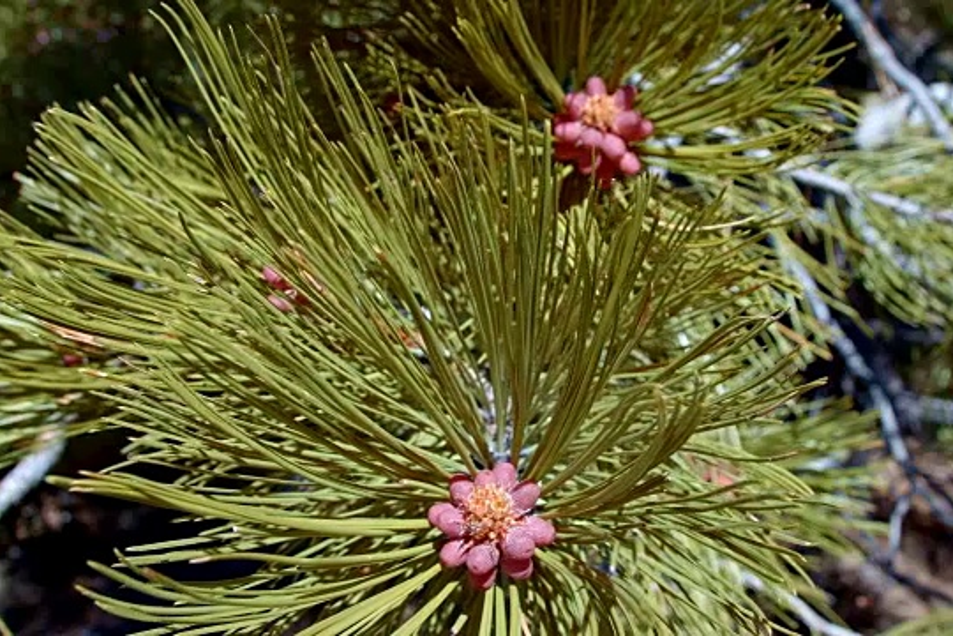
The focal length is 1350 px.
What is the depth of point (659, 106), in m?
0.465
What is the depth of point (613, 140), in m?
0.447
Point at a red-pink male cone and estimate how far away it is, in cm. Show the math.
Pixel: (491, 525)
Edge pixels: (482, 470), (495, 583)
Apparent size = √((495 - 482)² + (583 - 470)²) = 114 px
Real size ≈ 3.3 cm
Distance = focal length × real size / apparent size = 1350 × 3.3 / 114 = 39.1 cm
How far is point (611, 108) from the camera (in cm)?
45.1
